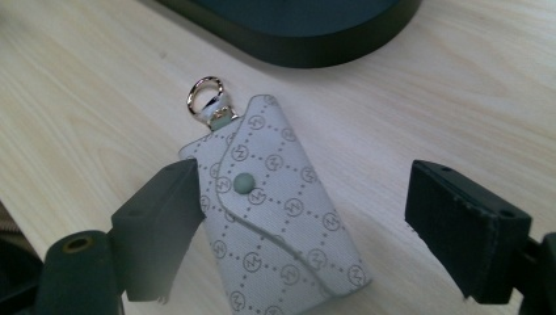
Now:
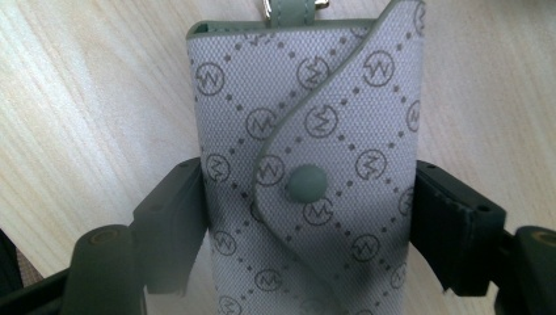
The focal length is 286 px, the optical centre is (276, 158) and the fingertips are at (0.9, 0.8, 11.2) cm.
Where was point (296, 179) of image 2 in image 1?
[237, 182]
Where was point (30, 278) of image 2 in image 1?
out of view
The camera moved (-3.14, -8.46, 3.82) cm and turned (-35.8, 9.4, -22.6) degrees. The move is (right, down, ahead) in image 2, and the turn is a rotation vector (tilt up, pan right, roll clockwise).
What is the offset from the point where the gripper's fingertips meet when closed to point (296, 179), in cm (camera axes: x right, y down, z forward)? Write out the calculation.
In image 1: (237, 182)
Lens distortion: small
Corrected for the turn = (237, 182) rotated by (35.8, -9.4, 22.6) degrees = (209, -46)
Parallax in y = -46 − 179 = -225 px
Pixels from centre = -46 − 158 = -204 px
Depth = (focal length × move down − pixels from centre × move ahead) ÷ parallax = (286 × (-8.46) − (-204) × 3.82) ÷ (-225) = (-2419.56 − (-779.28)) ÷ (-225) = -1640.28 ÷ (-225) = 7.3 cm
Right of the camera = (x − centre x) × depth ÷ focal length = (296 − 276) × 7.3 ÷ 286 = 0.5 cm
Down from the camera = (y − centre y) × depth ÷ focal length = (179 − 158) × 7.3 ÷ 286 = 0.5 cm
Offset = (right, down, depth) − fingertips = (0.5, 0.5, 7.3) − (0.9, 0.8, 11.2) = (-0.4, -0.3, -3.9) cm
Between the fingers? maybe
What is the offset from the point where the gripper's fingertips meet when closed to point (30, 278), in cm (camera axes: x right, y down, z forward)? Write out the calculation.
In image 1: out of view, so can't triangulate
Depth ≈ 17.0 cm
Right of the camera ≈ -14.8 cm
Down from the camera ≈ 7.2 cm
Offset = (right, down, depth) − fingertips = (-14.8, 7.2, 17.0) − (0.9, 0.8, 11.2) = (-15.7, 6.4, 5.8) cm
Between the fingers? no
